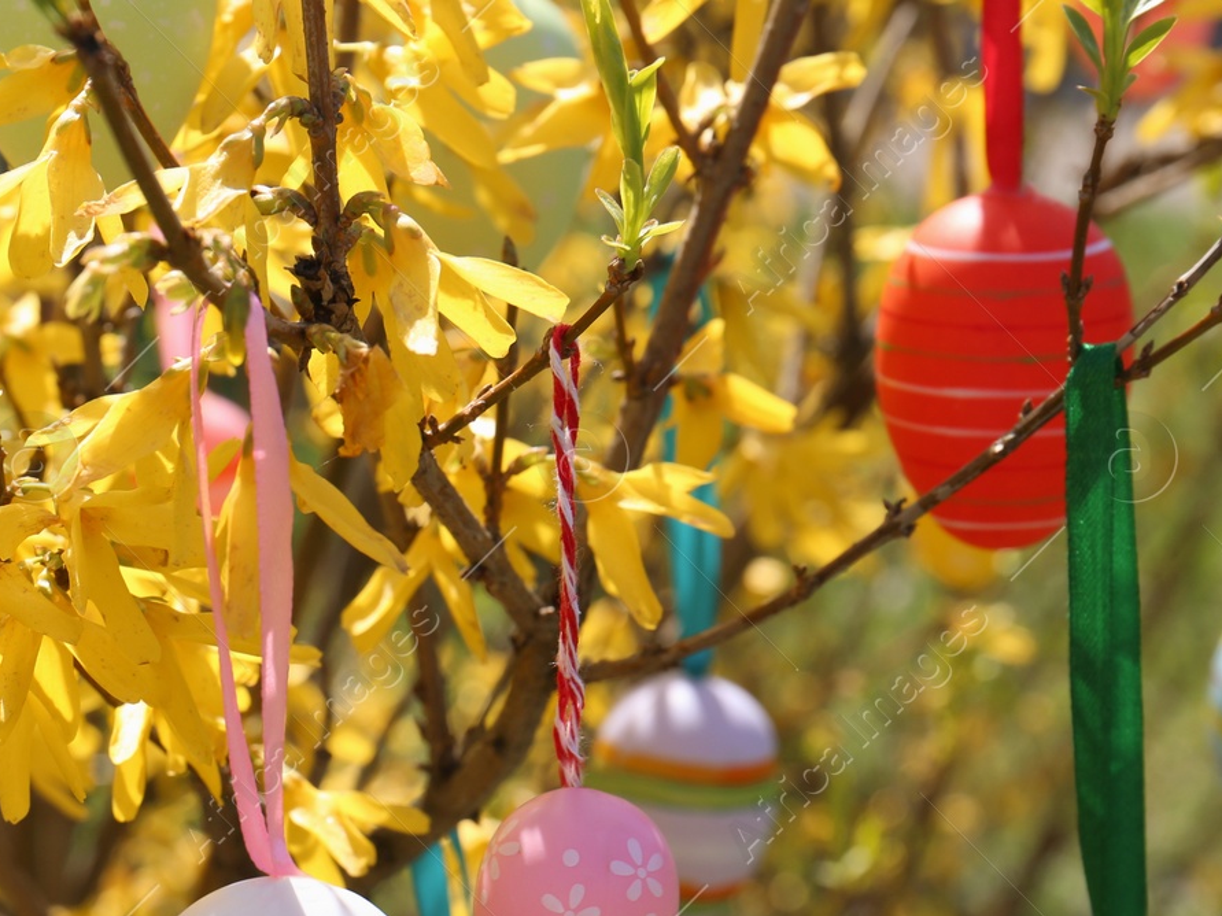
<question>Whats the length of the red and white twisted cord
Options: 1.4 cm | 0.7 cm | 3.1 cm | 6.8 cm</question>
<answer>6.8 cm</answer>
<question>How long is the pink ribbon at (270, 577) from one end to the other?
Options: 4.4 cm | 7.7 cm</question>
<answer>7.7 cm</answer>
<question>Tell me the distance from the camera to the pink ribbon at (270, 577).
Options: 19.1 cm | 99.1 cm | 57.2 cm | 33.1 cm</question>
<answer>33.1 cm</answer>
